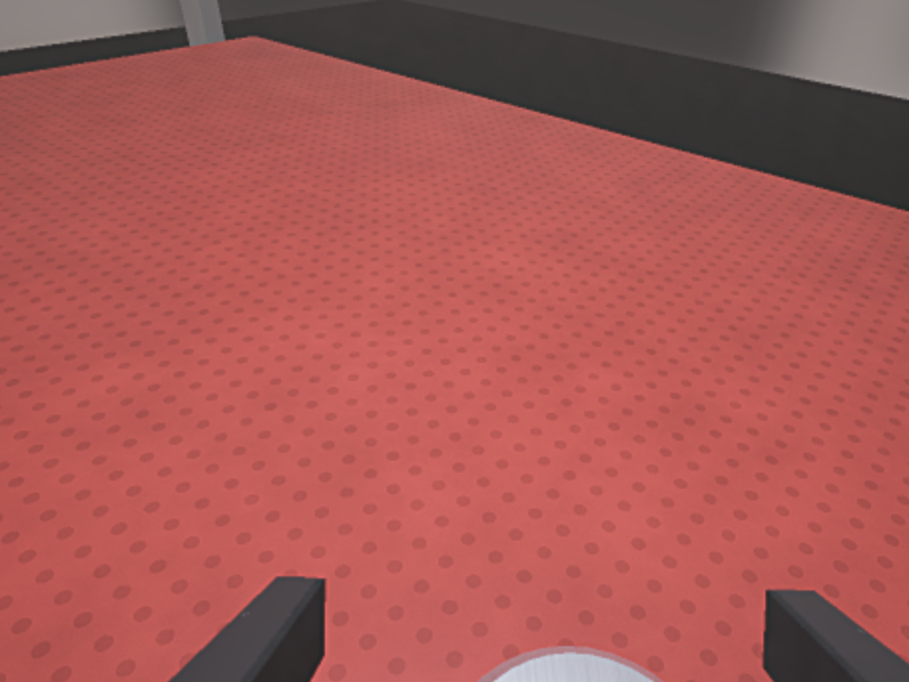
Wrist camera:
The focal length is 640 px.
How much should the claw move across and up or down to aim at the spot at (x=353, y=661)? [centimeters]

7.3 centimetres left, 8.1 centimetres down

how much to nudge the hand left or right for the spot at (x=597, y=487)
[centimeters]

4.4 centimetres right

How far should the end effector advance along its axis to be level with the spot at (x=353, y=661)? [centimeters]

13.7 centimetres

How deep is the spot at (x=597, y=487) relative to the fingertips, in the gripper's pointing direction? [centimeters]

22.5 centimetres

